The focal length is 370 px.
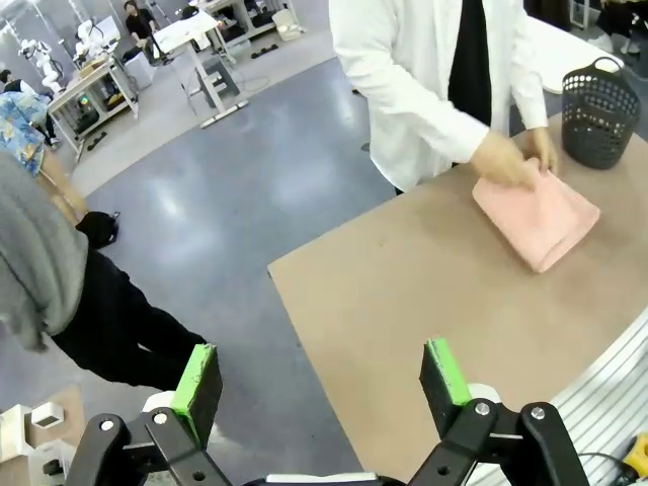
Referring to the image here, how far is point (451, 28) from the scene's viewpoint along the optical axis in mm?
636

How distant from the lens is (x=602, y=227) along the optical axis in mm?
692

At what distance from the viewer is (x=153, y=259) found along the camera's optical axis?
2.29 m

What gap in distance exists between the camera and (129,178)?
301.5cm

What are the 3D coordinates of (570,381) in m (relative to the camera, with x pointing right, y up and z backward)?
(0.461, -0.245, -0.539)

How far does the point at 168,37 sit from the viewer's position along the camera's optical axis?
2.58m

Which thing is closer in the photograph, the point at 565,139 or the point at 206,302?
the point at 565,139

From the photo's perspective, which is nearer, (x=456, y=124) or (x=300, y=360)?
(x=456, y=124)

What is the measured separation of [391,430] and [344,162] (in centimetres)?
198.3

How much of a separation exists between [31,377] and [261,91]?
10.421 ft

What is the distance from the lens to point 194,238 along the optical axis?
90.60 inches

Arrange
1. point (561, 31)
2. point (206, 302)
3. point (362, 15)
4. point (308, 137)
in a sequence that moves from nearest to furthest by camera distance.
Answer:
1. point (362, 15)
2. point (561, 31)
3. point (206, 302)
4. point (308, 137)

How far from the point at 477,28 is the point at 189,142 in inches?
114.42

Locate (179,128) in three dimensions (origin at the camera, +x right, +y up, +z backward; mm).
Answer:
(-1411, 1202, -3310)

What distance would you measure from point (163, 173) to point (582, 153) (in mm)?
2958

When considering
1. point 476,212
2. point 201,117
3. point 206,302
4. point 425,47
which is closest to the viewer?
point 425,47

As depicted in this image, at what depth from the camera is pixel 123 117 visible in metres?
4.00

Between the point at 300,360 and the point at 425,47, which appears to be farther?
the point at 300,360

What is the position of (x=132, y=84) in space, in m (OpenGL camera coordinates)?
(-2.590, 2.247, -4.178)

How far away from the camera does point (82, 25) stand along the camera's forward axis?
340.7 cm

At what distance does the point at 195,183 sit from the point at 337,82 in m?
1.54

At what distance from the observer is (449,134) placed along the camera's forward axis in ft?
2.14

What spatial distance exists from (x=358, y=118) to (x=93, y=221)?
2.17 m
